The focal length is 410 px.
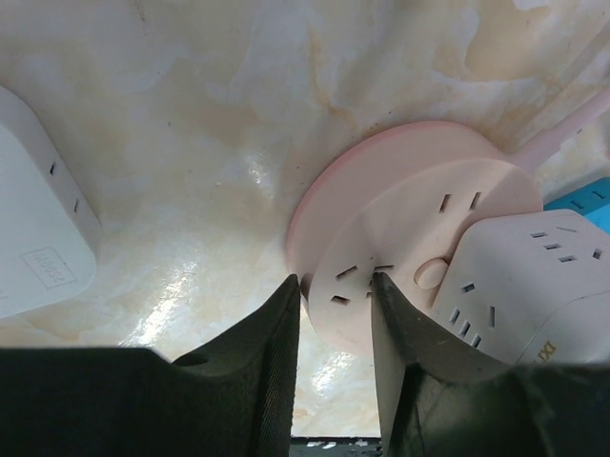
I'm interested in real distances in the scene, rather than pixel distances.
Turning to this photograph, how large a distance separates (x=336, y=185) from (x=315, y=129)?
0.064 feet

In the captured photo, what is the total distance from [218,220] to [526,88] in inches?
4.94

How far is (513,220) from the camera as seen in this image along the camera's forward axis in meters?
0.140

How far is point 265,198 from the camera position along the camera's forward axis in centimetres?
14.8

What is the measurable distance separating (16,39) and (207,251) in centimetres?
8.2

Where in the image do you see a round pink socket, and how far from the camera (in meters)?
[404, 190], 0.127 meters

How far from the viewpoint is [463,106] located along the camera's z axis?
0.147m

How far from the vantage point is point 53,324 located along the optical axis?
156 mm

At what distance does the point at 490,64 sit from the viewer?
139 mm

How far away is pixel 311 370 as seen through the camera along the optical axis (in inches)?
9.02

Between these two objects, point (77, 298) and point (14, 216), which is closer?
point (14, 216)

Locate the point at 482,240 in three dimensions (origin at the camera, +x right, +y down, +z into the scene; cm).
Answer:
(6.1, 0.4, 13.6)

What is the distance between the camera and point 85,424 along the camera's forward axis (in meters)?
0.032

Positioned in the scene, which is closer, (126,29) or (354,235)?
(126,29)

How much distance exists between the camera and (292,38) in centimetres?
11.7

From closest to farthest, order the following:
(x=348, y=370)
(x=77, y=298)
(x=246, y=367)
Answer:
(x=246, y=367)
(x=77, y=298)
(x=348, y=370)

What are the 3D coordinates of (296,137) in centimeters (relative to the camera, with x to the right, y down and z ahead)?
(-0.2, -3.0, 13.6)
